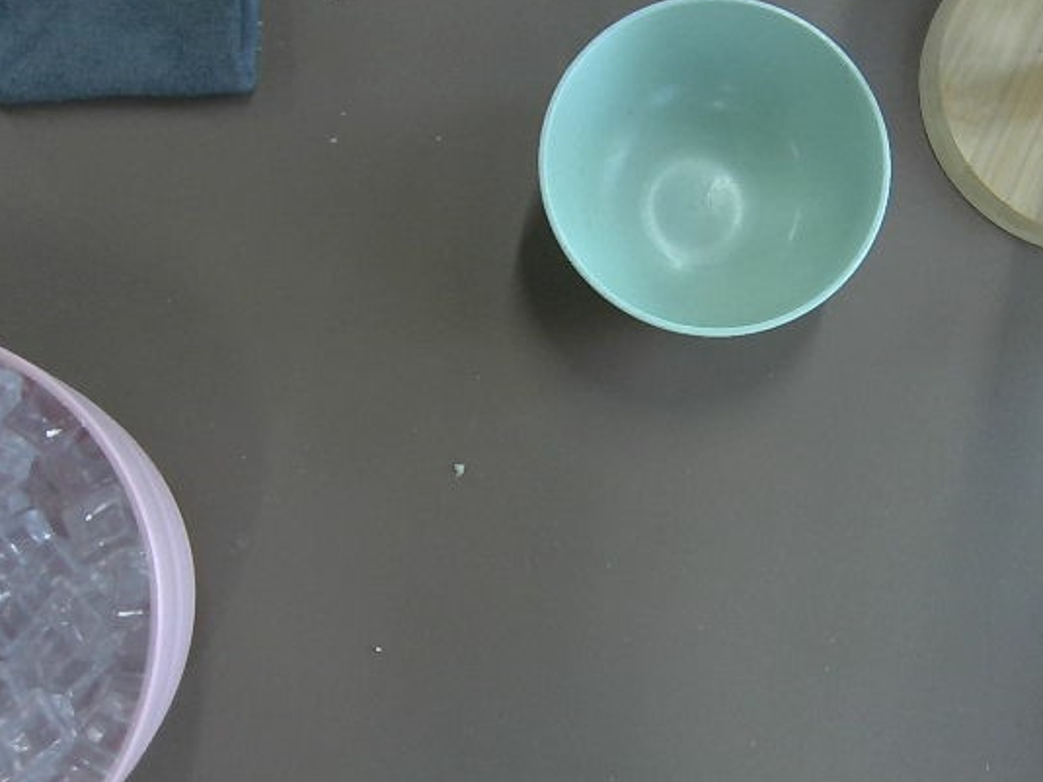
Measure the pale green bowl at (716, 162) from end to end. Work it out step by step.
Real size ≈ 13.4 cm
Opposite edges: (559, 243), (870, 87)
Apparent size = sqrt((870 - 559)^2 + (243 - 87)^2) = 348 px
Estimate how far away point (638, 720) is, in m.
0.379
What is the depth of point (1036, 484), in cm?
39.1
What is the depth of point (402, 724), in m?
0.378
